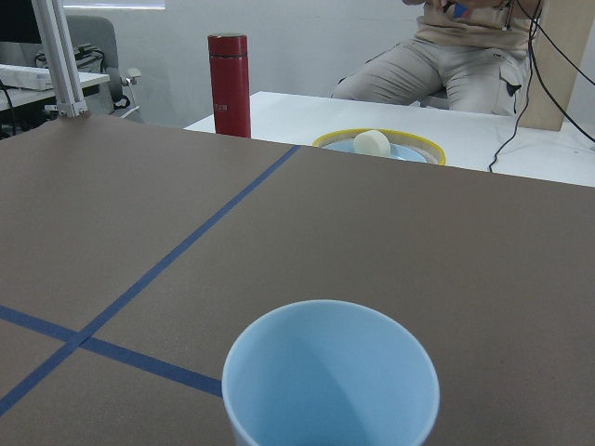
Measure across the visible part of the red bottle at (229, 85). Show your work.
Physical size ≈ 6.0 cm
Edges: (212, 86), (248, 84)
Size in pixels = √((248 - 212)² + (86 - 84)²) = 36 px
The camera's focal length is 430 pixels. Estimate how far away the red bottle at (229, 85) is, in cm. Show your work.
Depth = focal length × physical size / size in pixels = 430 × 6.0 / 36 = 71.7 cm
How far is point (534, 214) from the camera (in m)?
0.438
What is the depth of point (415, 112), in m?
1.134
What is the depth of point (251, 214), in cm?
43.3
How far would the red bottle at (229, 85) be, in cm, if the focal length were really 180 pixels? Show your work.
Depth = focal length × physical size / size in pixels = 180 × 6.0 / 36 = 30.0 cm
